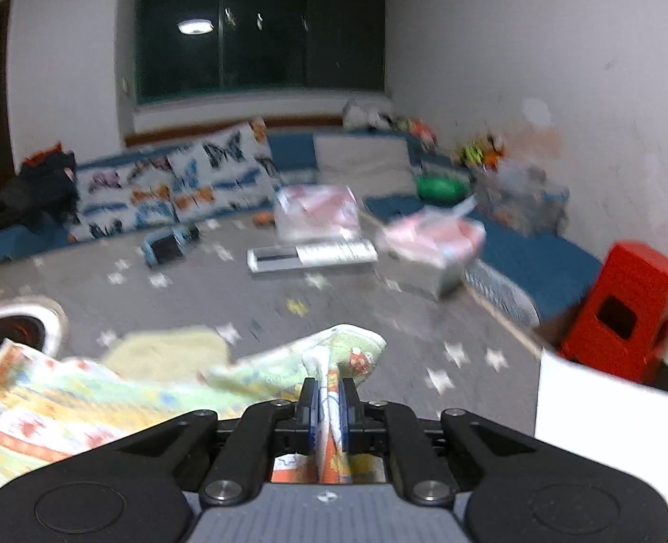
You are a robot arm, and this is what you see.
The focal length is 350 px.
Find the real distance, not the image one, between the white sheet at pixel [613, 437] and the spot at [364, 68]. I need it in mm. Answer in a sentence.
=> The distance is about 3149 mm.
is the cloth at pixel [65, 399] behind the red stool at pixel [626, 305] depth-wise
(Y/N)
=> N
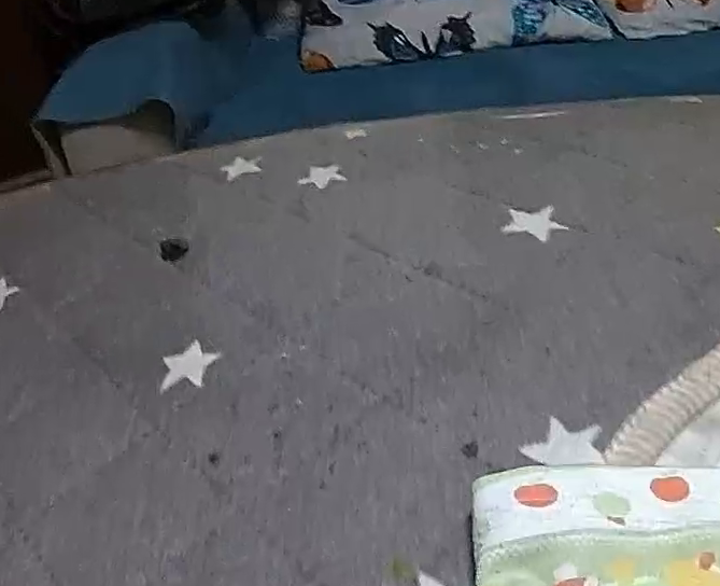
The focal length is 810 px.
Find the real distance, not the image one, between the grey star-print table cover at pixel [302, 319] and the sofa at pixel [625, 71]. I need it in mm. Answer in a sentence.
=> The distance is about 1192 mm.
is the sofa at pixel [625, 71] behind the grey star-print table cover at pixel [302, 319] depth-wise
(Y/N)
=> Y
